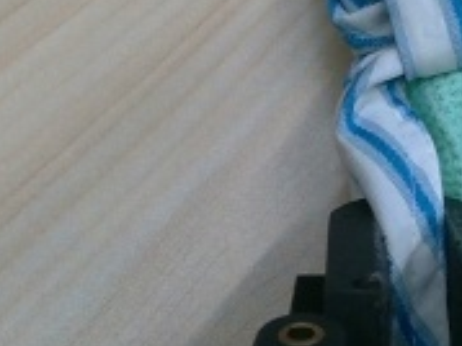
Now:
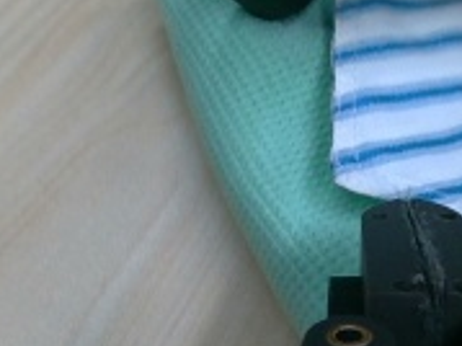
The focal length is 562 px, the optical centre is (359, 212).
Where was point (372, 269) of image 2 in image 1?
on the gripper
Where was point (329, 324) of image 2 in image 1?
on the gripper
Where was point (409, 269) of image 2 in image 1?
on the gripper
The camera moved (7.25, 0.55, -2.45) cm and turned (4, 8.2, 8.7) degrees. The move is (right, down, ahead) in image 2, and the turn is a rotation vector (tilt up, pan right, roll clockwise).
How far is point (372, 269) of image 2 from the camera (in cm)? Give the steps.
In image 1: it moves with the camera, so can't triangulate
Depth ≈ 8.3 cm
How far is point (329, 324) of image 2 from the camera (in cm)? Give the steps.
In image 1: it moves with the camera, so can't triangulate
Depth ≈ 7.3 cm
